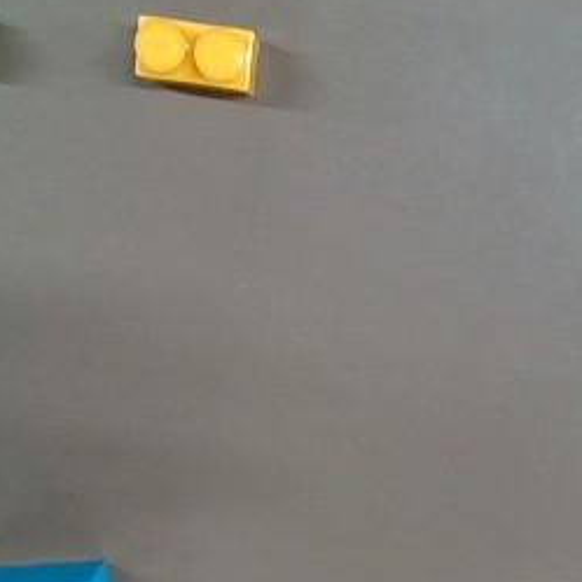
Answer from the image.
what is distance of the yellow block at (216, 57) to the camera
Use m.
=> 0.483 m.
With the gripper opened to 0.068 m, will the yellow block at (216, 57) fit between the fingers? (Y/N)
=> Y.
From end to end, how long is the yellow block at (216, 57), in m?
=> 0.066 m.
